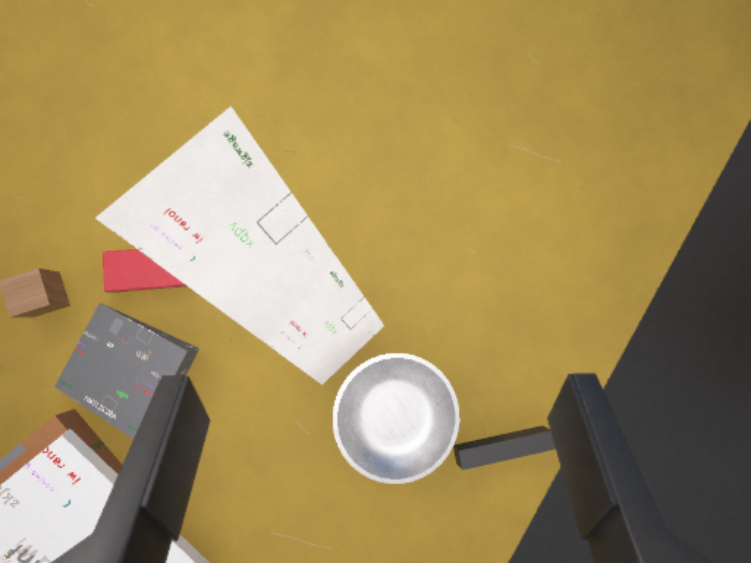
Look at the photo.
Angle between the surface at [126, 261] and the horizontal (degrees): 0 deg
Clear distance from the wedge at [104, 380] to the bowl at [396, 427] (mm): 100 mm
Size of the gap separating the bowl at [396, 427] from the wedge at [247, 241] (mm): 15 mm
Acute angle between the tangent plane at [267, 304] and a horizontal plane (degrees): 58 deg
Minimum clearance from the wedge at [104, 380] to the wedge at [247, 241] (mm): 44 mm
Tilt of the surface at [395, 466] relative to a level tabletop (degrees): 45 deg
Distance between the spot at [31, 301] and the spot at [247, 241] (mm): 185 mm
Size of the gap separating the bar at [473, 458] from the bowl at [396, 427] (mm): 6 mm
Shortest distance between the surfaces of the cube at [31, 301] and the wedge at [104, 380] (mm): 16 mm
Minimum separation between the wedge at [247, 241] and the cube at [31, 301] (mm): 99 mm
